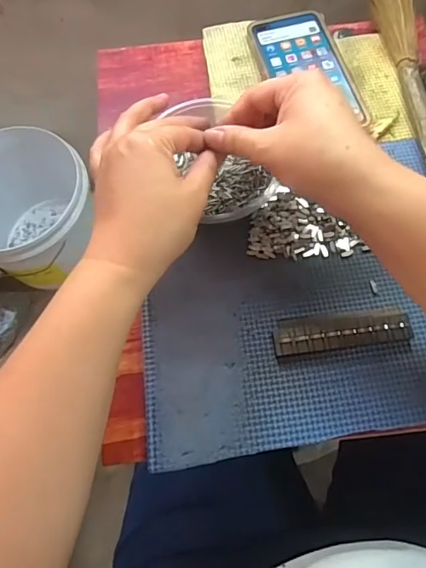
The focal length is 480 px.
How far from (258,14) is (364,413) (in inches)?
21.74

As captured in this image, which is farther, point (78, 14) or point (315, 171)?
point (78, 14)

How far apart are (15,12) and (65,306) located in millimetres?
601

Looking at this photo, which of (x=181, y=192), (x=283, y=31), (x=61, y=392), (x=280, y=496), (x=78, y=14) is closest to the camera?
(x=61, y=392)

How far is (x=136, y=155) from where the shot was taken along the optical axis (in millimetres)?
277

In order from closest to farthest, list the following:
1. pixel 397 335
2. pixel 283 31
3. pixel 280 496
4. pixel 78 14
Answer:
pixel 397 335
pixel 283 31
pixel 280 496
pixel 78 14

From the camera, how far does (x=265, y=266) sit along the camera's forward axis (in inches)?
15.11

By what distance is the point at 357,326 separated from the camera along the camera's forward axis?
1.165 feet

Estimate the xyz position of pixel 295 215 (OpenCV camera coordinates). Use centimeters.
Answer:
(6.8, -5.6, 39.3)

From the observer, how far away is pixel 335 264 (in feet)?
1.26

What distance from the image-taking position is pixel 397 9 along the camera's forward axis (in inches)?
18.14

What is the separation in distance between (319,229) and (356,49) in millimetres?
217

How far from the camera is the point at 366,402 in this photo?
0.35 m

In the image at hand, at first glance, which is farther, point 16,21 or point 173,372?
point 16,21

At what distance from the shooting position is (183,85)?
470 mm

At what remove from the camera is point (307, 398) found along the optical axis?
353mm

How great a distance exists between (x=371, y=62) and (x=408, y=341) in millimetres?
277

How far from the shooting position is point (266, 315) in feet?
1.22

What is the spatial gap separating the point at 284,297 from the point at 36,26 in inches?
23.52

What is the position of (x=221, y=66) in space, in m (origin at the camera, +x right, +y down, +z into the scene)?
(0.008, -0.218, 0.464)

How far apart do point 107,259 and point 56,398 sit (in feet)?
0.26

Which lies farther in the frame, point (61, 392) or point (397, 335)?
point (397, 335)

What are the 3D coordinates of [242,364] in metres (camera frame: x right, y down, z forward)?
(0.021, 0.057, 0.358)
